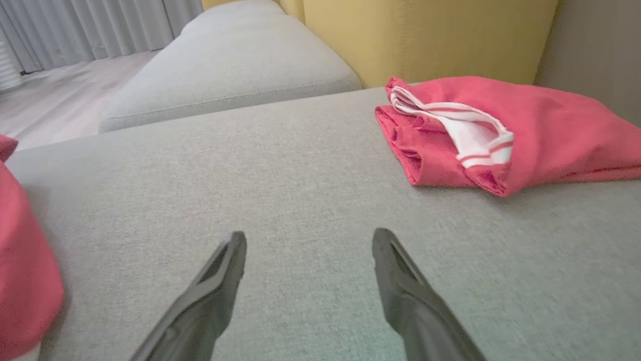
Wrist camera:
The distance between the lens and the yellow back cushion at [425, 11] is 56 centimeters.
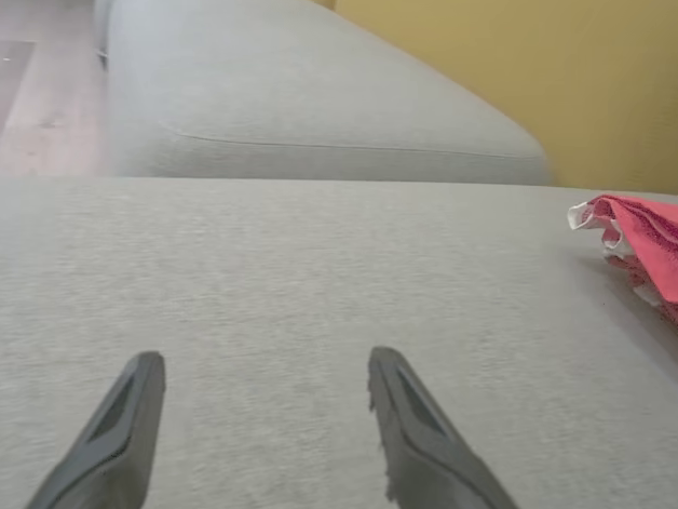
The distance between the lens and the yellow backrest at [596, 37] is 79 centimeters.
